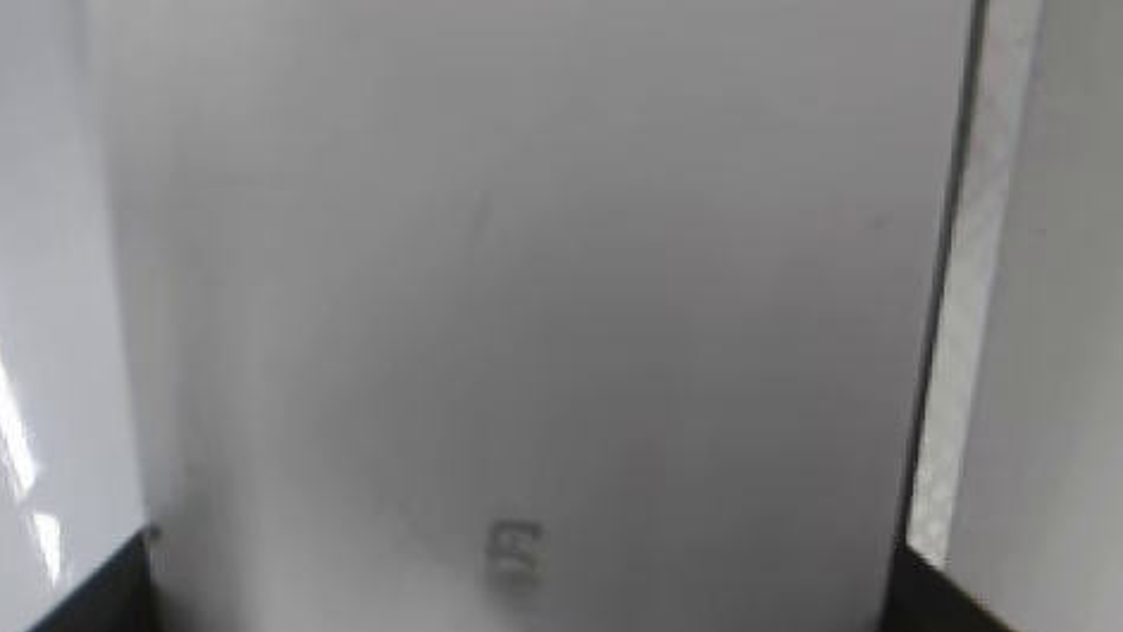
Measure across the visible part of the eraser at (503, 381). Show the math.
Actual size ≈ 6.1 cm
Edges: (172, 381), (916, 381)
Size in pixels = 916 - 172 = 744 px
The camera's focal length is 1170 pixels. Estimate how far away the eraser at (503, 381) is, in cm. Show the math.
Depth = focal length × actual size / size in pixels = 1170 × 6.1 / 744 = 9.6 cm
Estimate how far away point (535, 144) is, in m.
0.089
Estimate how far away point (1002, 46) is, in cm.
12.1
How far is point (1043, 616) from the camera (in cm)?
16.1
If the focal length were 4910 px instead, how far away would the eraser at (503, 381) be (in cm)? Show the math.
Depth = focal length × actual size / size in pixels = 4910 × 6.1 / 744 = 40.3 cm
